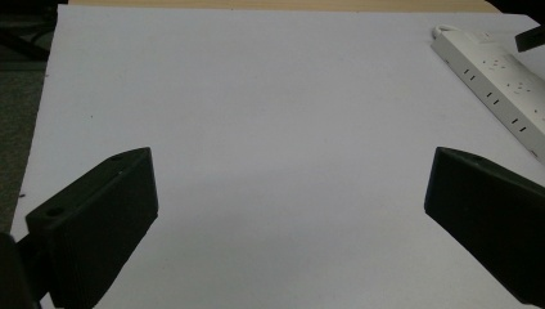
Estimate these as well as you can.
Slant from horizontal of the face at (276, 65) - 0 degrees
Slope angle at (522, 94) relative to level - 1 degree
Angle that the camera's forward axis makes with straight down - 36 degrees
